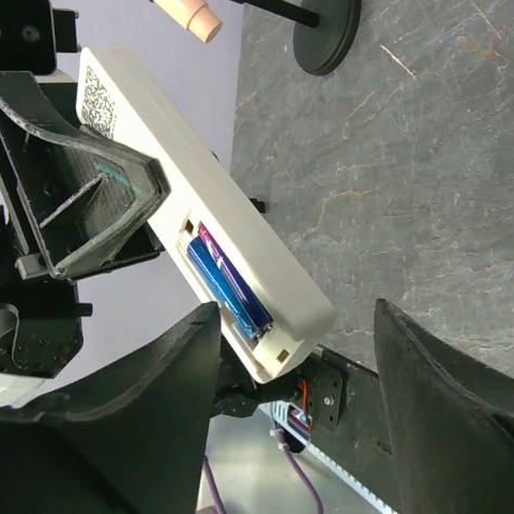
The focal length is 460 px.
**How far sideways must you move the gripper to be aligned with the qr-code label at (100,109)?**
0.079 m left.

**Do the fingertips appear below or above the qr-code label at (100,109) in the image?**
Below.

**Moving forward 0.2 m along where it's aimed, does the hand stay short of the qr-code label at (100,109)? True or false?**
False.

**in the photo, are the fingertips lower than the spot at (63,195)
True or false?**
True.

